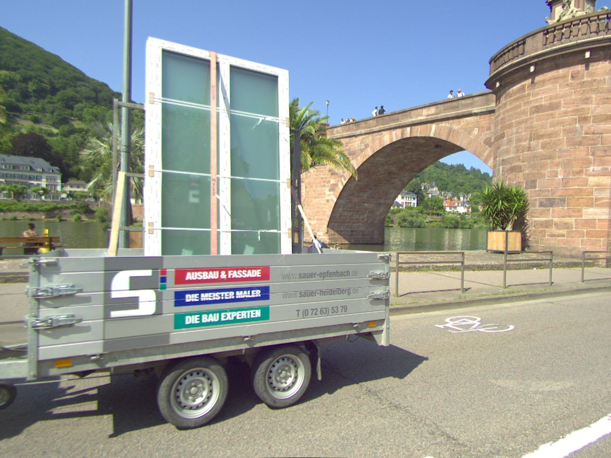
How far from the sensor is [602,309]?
744 cm

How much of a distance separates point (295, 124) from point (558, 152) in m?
16.0

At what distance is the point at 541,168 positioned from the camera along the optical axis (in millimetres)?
16370

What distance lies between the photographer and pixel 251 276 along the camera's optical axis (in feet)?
9.67

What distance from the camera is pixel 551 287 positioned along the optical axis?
9420mm

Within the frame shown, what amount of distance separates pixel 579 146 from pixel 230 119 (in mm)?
16830

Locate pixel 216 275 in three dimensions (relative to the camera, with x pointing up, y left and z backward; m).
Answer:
(-0.34, 0.67, -2.80)

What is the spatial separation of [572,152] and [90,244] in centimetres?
1798

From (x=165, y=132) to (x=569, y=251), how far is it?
55.6 feet

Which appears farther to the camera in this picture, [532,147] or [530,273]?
[532,147]

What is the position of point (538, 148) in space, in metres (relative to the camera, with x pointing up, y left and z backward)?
(3.39, -10.16, -16.50)

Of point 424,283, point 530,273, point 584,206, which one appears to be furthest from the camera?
point 584,206

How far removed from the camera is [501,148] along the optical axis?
1823 centimetres

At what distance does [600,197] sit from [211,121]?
17.1 metres

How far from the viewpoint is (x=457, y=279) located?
8666 millimetres

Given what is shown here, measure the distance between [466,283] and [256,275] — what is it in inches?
307

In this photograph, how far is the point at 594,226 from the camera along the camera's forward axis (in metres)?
15.3

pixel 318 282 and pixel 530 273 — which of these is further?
pixel 530 273

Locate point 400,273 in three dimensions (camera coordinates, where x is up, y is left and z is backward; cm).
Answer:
(-41, -90, -360)

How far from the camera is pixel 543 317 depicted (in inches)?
259

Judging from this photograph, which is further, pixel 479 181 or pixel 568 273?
pixel 479 181

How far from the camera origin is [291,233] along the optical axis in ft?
13.9

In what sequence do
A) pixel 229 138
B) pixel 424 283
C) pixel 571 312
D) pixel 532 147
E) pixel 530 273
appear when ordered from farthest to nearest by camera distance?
pixel 532 147
pixel 530 273
pixel 424 283
pixel 571 312
pixel 229 138
